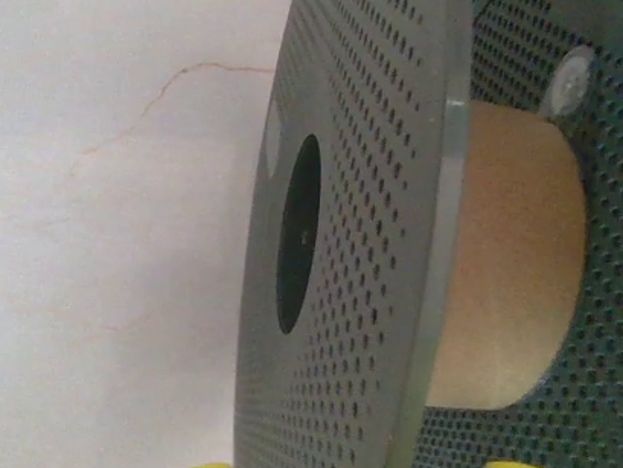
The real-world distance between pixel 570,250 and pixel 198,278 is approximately 162 mm.
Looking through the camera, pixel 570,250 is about 136 mm away.
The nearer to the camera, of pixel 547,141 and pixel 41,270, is pixel 547,141.
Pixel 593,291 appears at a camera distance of 131 mm.
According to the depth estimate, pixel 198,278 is 257 mm from the camera.
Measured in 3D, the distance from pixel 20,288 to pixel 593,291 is 210 mm.
